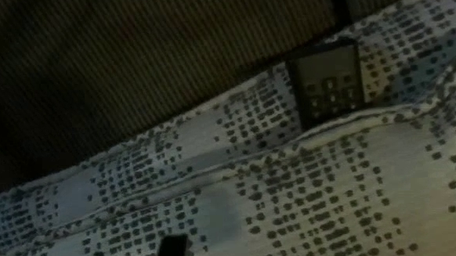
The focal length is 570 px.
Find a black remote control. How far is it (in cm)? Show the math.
Position in the image: (323, 69)
Edges: (293, 92), (360, 75)
Size in the image = sqrt((360 - 293)**2 + (92 - 75)**2) = 69 px
Physical size ~ 4.8 cm
Distance = focal length * physical size / size in the image = 570 * 4.8 / 69 = 39.7 cm
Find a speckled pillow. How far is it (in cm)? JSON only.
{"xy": [414, 36], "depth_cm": 40.7}
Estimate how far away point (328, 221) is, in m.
0.349
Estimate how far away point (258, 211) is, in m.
0.361
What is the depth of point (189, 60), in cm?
48.0
